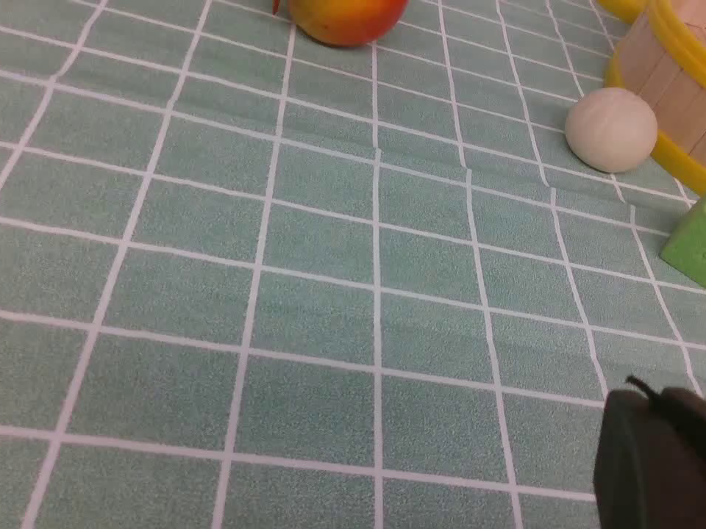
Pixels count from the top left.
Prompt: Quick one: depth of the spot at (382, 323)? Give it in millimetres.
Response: Estimated at 258 millimetres.

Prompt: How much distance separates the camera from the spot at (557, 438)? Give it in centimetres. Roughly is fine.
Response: 24 centimetres or so.

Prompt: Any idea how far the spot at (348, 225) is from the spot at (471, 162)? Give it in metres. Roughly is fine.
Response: I get 0.10 metres.

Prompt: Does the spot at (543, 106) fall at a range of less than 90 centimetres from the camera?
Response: Yes

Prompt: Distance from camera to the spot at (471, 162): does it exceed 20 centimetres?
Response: Yes

